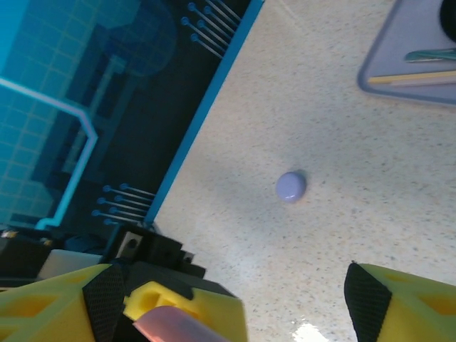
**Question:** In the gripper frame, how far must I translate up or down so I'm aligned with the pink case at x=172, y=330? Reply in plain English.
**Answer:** I'd say 21mm down.

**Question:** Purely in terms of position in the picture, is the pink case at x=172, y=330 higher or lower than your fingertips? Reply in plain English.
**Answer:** In the picture, the pink case at x=172, y=330 appears lower than the fingertips.

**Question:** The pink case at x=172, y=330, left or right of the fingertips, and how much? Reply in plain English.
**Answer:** I'd say 21mm to the left.

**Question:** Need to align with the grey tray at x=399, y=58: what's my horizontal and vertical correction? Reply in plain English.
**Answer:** Approximately 234mm to the right and 47mm up.

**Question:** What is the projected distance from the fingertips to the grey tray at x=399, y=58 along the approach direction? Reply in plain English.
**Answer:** 348mm more.

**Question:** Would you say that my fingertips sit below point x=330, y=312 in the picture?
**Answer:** No.

